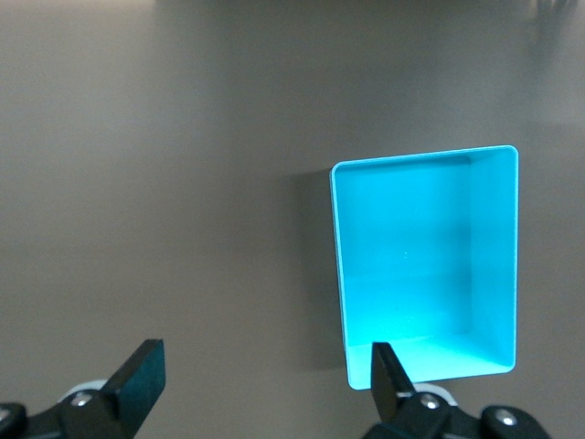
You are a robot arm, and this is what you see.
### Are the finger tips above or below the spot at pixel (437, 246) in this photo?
below

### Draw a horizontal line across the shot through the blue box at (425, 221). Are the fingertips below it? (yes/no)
yes

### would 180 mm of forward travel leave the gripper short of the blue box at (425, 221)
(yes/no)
yes

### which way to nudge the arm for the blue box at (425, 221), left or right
right

